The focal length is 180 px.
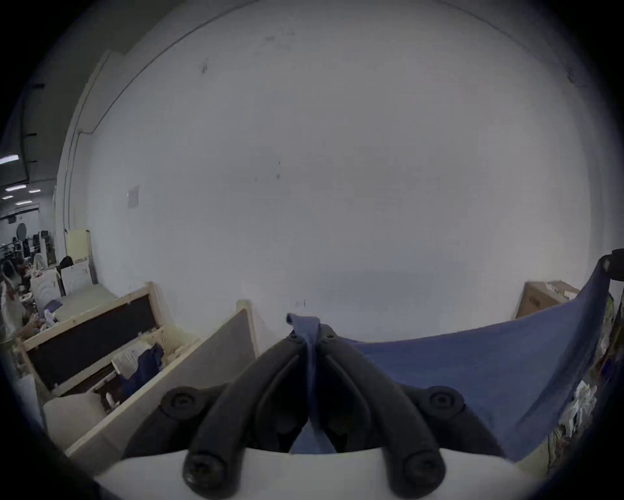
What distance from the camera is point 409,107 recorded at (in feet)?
1.808

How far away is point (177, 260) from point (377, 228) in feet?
3.739

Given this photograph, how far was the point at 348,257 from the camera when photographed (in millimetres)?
728

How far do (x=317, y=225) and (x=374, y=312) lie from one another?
1.459 feet

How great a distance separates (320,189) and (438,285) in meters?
0.638

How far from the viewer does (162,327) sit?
1044 mm

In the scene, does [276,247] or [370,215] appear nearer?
[370,215]

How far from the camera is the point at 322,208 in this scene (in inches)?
28.29

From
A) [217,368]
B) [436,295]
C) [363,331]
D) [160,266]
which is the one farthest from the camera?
[160,266]

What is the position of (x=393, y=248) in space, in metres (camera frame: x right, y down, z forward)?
(0.317, -0.009, 0.681)

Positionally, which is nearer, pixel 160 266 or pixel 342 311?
pixel 342 311

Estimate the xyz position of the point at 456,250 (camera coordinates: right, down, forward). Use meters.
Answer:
(0.595, 0.000, 0.614)

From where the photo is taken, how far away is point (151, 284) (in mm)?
1010

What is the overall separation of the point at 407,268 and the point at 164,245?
4.594ft

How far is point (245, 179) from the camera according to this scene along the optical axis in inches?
30.34

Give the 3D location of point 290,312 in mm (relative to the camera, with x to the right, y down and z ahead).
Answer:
(-102, 288, 830)

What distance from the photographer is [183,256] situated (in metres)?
0.936

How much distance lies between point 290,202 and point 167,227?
2.807ft

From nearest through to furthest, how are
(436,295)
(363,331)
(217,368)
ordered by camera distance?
(217,368) < (436,295) < (363,331)

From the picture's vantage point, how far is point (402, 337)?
72.7cm

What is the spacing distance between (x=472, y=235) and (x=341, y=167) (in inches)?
24.44

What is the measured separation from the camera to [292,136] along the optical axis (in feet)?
2.262

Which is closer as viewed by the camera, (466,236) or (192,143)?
(466,236)
